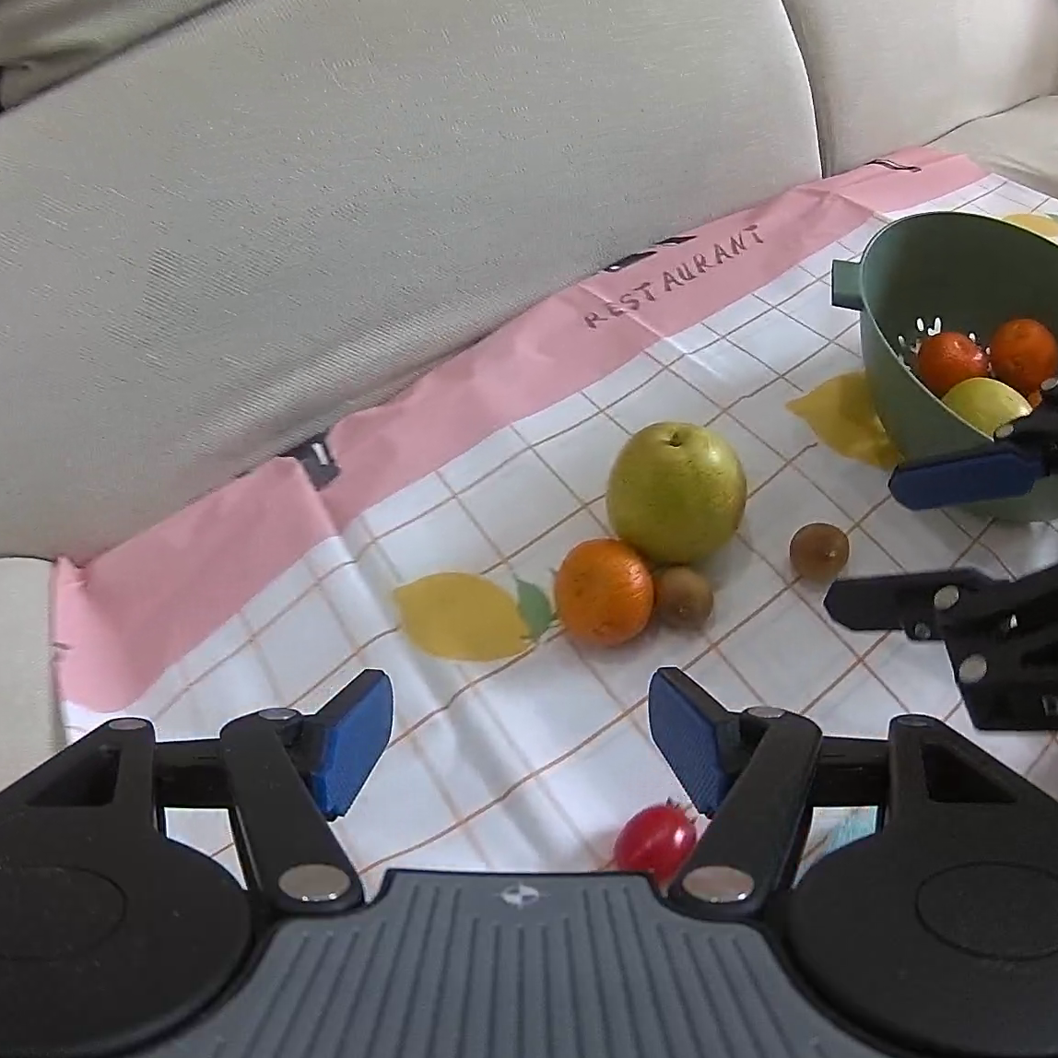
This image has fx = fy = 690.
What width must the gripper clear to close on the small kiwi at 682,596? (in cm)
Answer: 2.5 centimetres, roughly.
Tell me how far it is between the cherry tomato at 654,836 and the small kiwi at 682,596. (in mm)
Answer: Around 102 millimetres.
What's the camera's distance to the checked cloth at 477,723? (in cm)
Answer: About 28.7 centimetres.
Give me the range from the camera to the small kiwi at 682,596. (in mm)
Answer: 288 millimetres from the camera.
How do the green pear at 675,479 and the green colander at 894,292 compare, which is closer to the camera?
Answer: The nearer one is the green pear.
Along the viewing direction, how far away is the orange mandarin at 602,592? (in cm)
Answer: Around 28.3 centimetres.
